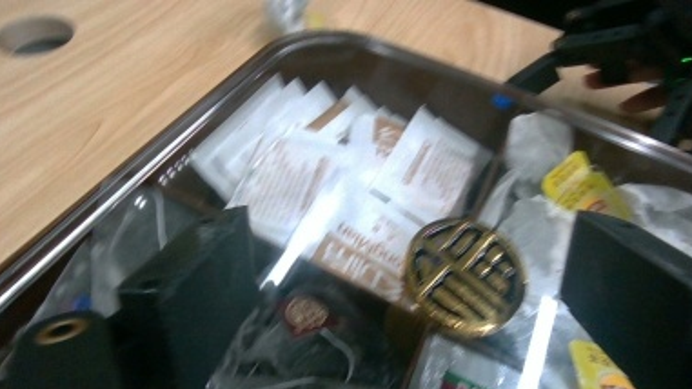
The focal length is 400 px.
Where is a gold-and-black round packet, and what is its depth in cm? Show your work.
Location: (464, 275)
Endpoints: (411, 244), (516, 306)
Size in the image = √((516 − 411)² + (306 − 244)²) = 122 px
Real size ≈ 3.1 cm
Depth = focal length × real size ÷ size in the image = 400 × 3.1 ÷ 122 = 10.2 cm
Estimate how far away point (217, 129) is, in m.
0.18
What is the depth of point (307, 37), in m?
0.21
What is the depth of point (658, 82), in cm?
23.3
